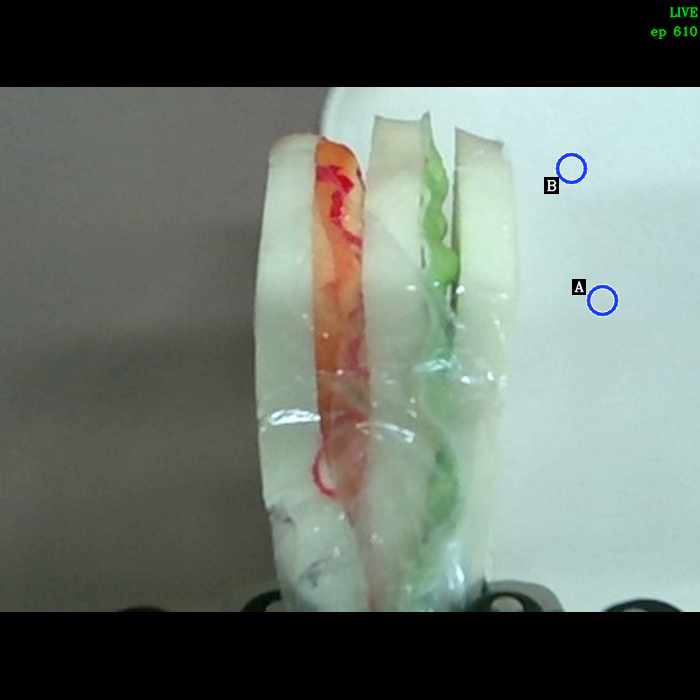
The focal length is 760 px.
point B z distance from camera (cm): 26
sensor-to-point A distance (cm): 27
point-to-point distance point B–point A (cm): 5
